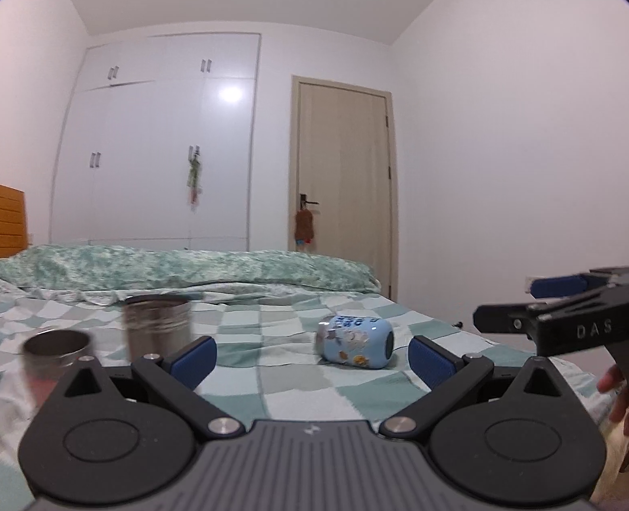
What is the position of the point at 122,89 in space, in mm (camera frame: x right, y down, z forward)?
(-1591, -1394, 1840)

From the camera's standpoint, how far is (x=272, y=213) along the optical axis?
219.3cm

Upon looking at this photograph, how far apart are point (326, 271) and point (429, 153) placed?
4.853 feet

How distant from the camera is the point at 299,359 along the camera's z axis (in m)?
0.48

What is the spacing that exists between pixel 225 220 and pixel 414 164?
1.52 meters

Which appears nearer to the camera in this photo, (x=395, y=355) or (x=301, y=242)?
(x=395, y=355)

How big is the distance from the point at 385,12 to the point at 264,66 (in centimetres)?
118.5

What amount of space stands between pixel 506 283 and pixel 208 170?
208.5 cm

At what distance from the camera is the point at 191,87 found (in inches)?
78.66

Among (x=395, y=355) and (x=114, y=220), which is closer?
(x=395, y=355)

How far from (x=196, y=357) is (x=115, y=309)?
0.83 m

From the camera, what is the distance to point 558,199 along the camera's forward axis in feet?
3.42

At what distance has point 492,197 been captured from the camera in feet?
4.87

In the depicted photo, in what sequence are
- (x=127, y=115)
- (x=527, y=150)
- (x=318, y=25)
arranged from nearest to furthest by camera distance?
1. (x=527, y=150)
2. (x=127, y=115)
3. (x=318, y=25)

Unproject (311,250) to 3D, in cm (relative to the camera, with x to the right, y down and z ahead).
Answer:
(-2.4, -3.7, 227.3)

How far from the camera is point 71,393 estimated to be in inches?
2.42

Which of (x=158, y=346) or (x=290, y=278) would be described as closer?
(x=158, y=346)

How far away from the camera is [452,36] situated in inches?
61.39

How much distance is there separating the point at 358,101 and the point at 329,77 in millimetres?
328

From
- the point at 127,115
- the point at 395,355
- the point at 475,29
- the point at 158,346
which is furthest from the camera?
the point at 127,115

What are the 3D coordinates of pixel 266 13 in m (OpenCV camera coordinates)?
(-0.416, -2.144, 2.006)

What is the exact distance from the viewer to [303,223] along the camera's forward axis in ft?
7.25

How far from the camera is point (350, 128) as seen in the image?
233.4 centimetres
